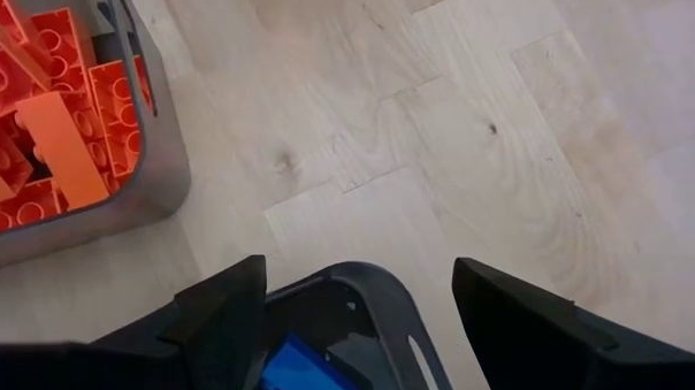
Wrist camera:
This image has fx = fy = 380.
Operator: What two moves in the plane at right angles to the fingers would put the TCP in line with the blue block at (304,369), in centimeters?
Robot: left: 2.3 cm, then down: 7.9 cm
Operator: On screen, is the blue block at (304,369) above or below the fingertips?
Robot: below
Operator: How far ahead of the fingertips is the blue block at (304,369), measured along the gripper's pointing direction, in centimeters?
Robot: about 4.2 cm
